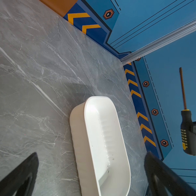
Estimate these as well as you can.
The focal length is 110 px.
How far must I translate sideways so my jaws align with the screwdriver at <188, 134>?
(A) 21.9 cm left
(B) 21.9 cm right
(B) 21.9 cm right
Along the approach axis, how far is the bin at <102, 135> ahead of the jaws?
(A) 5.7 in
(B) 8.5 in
(B) 8.5 in
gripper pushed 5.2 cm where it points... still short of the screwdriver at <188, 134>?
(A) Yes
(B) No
(A) Yes
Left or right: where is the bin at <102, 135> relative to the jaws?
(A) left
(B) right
(B) right
